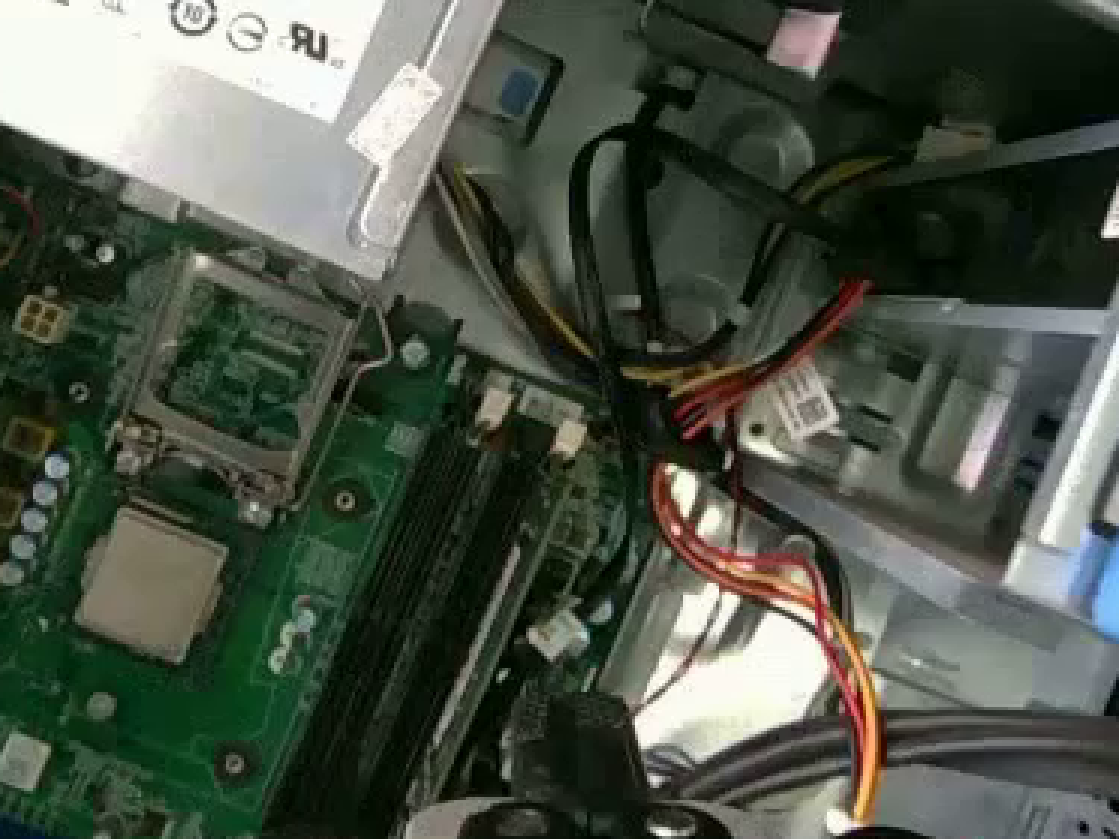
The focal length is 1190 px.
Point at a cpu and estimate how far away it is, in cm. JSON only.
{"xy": [148, 578], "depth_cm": 30.5}
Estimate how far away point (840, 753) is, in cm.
25.2
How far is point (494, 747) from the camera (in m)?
0.30
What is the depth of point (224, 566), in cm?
30.9
